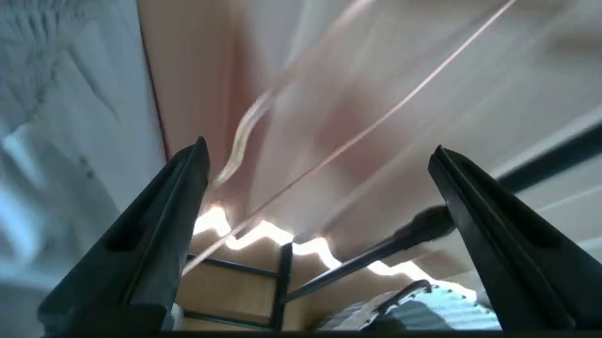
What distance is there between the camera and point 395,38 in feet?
1.370

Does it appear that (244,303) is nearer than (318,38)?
No

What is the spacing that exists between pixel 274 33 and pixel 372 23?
0.440 ft

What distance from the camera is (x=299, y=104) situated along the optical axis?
1.809 feet

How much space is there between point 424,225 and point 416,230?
0.051ft

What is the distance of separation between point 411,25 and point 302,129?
28.1 cm

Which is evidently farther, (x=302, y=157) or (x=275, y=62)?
(x=302, y=157)

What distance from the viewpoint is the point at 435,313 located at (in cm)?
77.8

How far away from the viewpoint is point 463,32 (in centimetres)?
40.0

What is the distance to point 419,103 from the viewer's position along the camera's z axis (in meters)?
0.521

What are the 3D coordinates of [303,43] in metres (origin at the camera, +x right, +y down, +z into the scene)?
(0.004, -0.183, 0.436)

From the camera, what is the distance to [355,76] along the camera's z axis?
48.3cm

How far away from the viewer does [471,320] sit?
697mm

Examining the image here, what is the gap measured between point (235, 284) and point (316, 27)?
0.791 metres

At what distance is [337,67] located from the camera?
47.0 centimetres

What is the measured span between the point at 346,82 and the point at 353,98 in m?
0.039

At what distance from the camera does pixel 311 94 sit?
0.527m

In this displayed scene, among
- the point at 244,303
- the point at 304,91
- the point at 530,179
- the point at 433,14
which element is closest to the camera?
the point at 530,179

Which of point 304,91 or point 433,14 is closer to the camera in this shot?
point 433,14

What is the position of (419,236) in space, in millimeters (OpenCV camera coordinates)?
(134, 74, 342)

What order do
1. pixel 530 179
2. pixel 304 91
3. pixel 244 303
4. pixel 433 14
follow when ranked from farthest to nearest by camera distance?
pixel 244 303, pixel 304 91, pixel 433 14, pixel 530 179

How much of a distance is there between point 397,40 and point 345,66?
0.082m

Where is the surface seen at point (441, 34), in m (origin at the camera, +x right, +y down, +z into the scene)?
(0.189, -0.184, 0.406)
